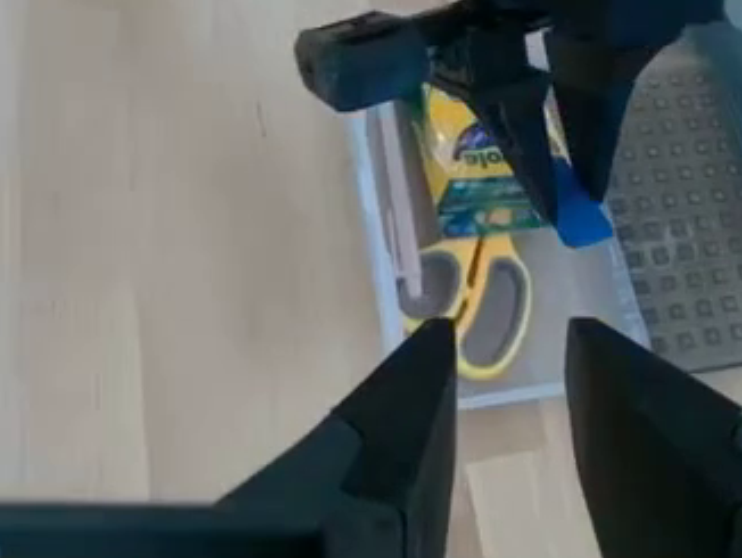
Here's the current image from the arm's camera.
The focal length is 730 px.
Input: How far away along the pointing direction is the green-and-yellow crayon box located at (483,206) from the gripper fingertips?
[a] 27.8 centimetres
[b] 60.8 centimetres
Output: a
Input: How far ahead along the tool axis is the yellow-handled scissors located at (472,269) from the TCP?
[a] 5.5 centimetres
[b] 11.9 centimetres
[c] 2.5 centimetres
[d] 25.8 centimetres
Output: d
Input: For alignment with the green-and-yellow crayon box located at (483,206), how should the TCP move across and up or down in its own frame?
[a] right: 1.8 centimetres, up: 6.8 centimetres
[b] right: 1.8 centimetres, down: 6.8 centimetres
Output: b
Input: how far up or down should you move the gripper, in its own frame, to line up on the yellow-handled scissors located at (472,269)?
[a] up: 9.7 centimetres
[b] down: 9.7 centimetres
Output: b
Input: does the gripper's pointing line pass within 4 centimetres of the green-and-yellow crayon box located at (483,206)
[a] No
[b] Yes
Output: a
